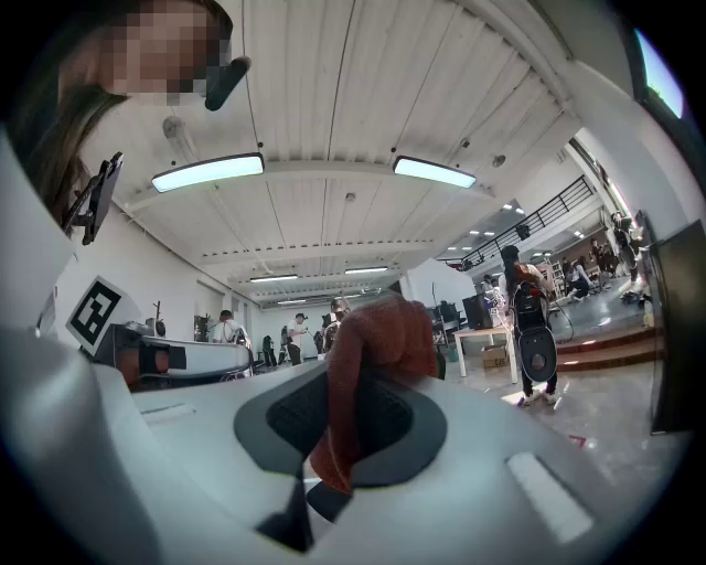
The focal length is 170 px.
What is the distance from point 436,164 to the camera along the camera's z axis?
5.156ft

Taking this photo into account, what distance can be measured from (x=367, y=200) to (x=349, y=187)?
0.442m

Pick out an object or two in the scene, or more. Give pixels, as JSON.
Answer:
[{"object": "cloth", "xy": [370, 332]}]

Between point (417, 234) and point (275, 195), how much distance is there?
3231 millimetres

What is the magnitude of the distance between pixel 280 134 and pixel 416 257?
4.550m

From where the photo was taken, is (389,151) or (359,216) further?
(359,216)

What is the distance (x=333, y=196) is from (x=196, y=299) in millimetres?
3978

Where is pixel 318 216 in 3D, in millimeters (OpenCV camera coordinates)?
(-519, -1059, 2744)

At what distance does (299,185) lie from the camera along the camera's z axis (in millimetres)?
2046

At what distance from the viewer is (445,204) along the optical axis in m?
2.775

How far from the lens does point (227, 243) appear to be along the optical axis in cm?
288.6

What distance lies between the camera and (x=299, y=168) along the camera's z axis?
165.7cm

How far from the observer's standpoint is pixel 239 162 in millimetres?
1177

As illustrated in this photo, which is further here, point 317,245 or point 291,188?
point 317,245

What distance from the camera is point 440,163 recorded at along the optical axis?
1900mm

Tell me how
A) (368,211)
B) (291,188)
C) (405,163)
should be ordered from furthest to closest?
(368,211) > (291,188) > (405,163)

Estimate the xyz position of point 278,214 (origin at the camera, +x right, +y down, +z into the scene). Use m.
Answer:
(-1.131, -1.036, 2.495)

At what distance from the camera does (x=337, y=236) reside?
344.1 cm
